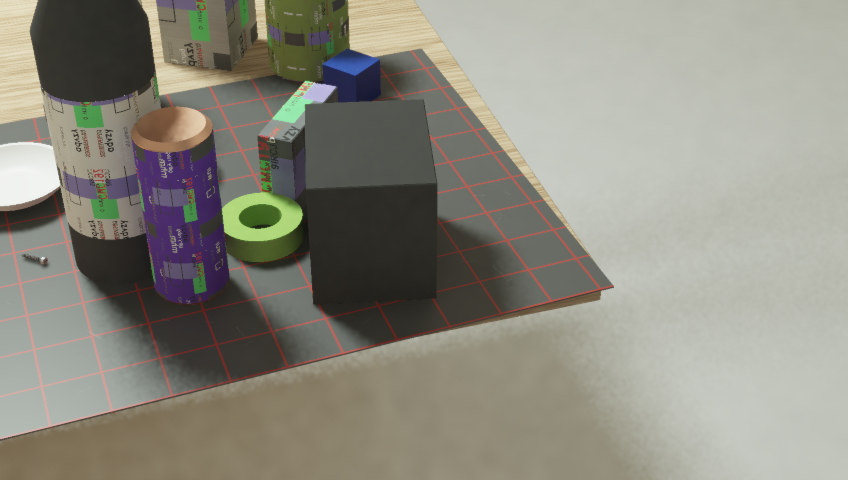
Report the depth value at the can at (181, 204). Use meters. approx. 0.838 m
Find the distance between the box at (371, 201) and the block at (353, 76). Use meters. approx. 0.268 m
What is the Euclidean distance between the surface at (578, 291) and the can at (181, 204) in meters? approx. 0.284 m
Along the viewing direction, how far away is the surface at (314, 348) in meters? approx. 0.857 m
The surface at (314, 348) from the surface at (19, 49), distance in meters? approx. 0.525 m
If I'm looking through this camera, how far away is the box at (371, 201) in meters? approx. 0.845 m
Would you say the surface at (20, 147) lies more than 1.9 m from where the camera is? no
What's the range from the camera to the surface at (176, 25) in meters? approx. 1.153 m
